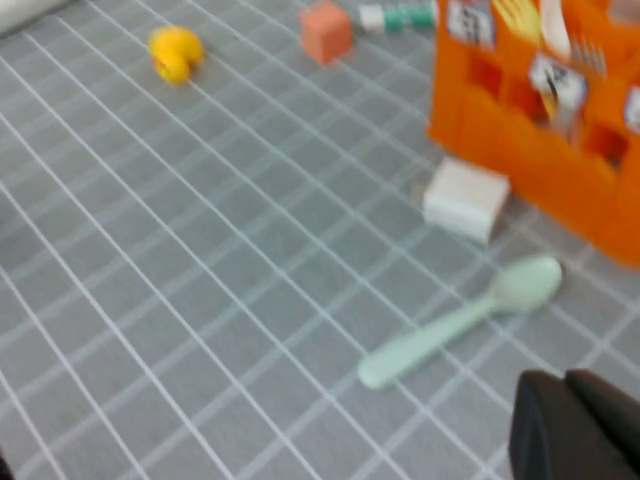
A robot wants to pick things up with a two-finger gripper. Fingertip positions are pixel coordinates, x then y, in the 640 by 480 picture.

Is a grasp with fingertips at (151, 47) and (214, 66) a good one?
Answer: Yes

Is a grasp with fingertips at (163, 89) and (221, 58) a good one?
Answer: No

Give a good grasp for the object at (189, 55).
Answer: [[142, 52], [212, 73]]

